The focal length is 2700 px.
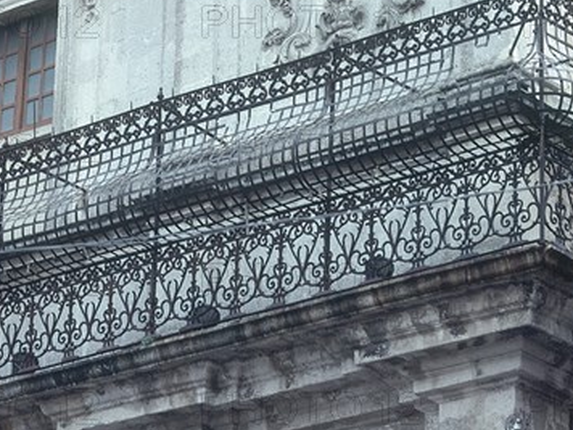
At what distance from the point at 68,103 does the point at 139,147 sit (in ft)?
4.47

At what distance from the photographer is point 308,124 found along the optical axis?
17123 millimetres

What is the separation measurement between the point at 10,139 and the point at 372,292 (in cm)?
498

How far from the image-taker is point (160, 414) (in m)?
17.3

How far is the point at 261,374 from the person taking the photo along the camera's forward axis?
1696 cm

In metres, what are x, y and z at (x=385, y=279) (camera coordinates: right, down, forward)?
(0.59, 0.38, 16.01)

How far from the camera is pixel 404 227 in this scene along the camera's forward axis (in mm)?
16597

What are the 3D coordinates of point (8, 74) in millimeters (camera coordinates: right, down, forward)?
(-2106, -1063, 20555)

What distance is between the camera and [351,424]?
16.8 meters

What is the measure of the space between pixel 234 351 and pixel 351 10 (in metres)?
2.56

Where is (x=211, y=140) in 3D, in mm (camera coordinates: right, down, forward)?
(-496, -491, 17922)

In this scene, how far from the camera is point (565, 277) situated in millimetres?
15599

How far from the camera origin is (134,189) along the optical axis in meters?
17.9

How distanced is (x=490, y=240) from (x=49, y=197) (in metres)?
3.87

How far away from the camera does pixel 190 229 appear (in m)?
17.6

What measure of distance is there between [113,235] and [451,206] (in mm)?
2610

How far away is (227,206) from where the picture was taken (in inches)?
682

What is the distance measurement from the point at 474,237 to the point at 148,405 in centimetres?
256
